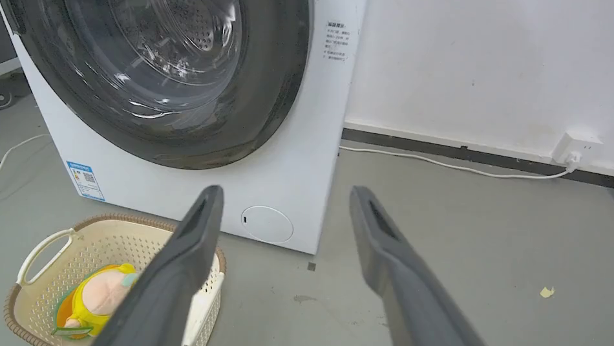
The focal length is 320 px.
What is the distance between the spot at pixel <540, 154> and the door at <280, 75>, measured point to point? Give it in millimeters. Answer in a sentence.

The spot at pixel <540, 154> and the door at <280, 75> are 963 mm apart.

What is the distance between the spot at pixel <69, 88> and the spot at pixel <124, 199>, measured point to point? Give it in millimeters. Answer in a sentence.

The spot at pixel <69, 88> and the spot at pixel <124, 199> are 292 mm apart.

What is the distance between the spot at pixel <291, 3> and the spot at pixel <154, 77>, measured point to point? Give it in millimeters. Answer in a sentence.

The spot at pixel <291, 3> and the spot at pixel <154, 77> are 319 mm apart.

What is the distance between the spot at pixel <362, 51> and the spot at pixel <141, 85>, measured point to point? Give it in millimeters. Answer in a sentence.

The spot at pixel <362, 51> and the spot at pixel <141, 85> are 631 mm apart.

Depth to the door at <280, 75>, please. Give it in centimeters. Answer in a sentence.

In camera coordinates, the door at <280, 75> has a depth of 40.8 cm.

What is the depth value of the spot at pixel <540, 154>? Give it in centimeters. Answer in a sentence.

The camera sees the spot at pixel <540, 154> at a depth of 101.6 cm.

